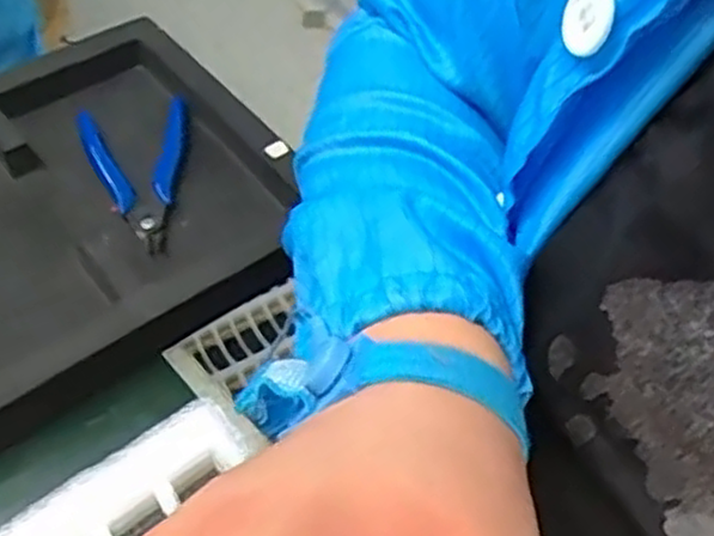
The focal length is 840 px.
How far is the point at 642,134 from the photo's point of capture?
22.8 centimetres

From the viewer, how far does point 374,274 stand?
249 millimetres

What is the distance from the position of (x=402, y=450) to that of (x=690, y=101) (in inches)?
4.59

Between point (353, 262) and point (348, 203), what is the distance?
0.030 m

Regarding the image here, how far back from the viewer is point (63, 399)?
0.394 meters

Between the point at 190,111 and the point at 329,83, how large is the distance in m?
0.178

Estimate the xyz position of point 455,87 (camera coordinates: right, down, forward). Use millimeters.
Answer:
(39, -71, 335)

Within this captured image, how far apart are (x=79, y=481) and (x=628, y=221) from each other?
0.195 meters

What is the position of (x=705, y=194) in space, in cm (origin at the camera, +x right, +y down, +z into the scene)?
(8.3, -1.8, 20.4)

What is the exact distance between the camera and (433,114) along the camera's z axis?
321 millimetres

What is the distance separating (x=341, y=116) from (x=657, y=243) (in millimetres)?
155

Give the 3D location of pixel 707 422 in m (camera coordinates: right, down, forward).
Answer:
(0.089, 0.040, 0.218)

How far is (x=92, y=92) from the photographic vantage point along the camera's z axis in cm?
53.5

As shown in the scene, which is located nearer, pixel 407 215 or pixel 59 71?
pixel 407 215

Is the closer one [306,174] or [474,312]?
[474,312]

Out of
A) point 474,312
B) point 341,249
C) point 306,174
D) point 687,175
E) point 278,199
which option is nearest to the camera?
point 687,175

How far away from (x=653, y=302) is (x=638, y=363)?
0.72 inches

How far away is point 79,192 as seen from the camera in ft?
1.585

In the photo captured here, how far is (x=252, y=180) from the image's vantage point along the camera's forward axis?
48.5 cm

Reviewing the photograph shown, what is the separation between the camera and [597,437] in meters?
0.242

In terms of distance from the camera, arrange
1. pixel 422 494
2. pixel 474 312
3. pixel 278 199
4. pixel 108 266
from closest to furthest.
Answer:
pixel 422 494 → pixel 474 312 → pixel 108 266 → pixel 278 199

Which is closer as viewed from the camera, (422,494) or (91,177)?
(422,494)

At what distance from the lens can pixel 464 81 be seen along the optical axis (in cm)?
33.4
